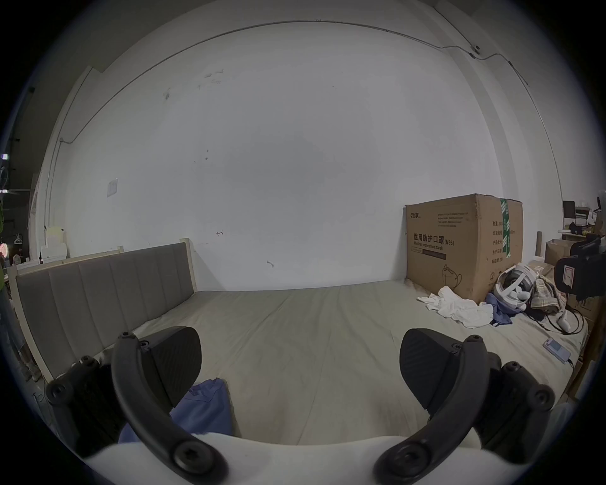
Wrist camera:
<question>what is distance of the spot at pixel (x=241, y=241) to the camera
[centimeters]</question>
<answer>Somewhere near 112.1cm.</answer>
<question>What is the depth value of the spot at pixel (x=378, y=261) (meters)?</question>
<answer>About 1.120m from the camera.</answer>
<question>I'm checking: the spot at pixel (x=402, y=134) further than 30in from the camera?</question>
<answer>Yes</answer>
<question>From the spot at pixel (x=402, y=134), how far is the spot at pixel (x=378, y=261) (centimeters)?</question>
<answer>The distance is about 94.5cm.</answer>
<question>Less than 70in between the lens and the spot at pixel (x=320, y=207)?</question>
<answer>Yes</answer>
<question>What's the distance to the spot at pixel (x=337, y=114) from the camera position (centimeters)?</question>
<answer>That's 102.2cm.</answer>
